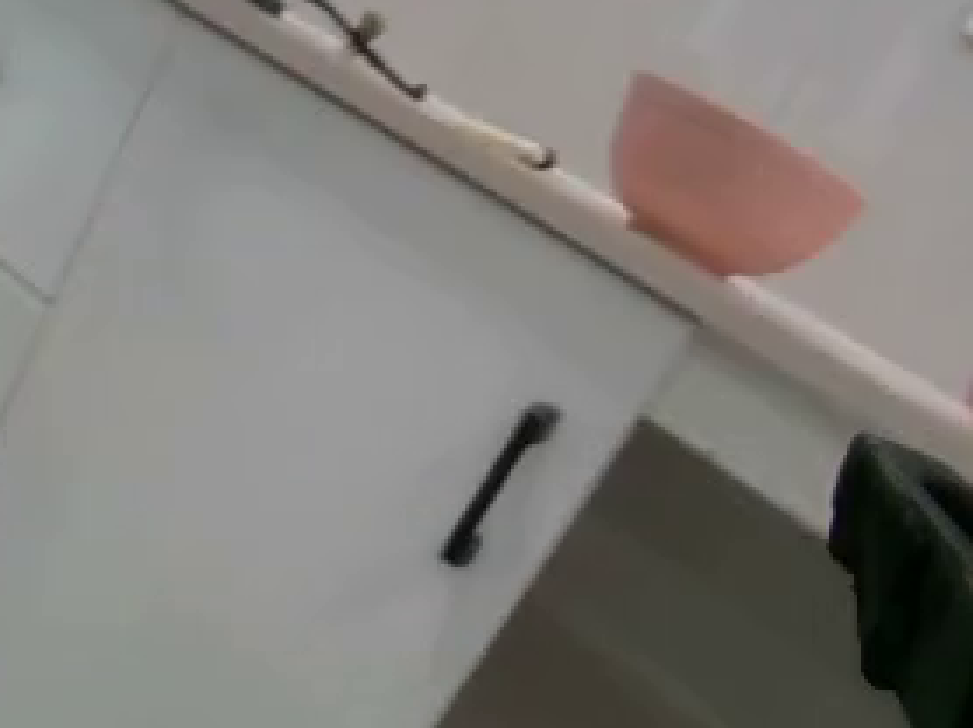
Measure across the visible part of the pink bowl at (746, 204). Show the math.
Real size ≈ 12.5 cm
Edge pixels: (618, 133), (823, 247)
Apparent size = √((823 - 618)² + (247 - 133)²) = 235 px
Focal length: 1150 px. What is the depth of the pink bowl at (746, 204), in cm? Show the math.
Depth = focal length · real size / apparent size = 1150 · 12.5 / 235 = 61.2 cm
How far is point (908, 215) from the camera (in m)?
1.031
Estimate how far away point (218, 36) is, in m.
0.713
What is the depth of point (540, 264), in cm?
60.3
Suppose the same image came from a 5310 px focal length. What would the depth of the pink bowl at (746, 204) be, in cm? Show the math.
Depth = focal length · real size / apparent size = 5310 · 12.5 / 235 = 282.4 cm
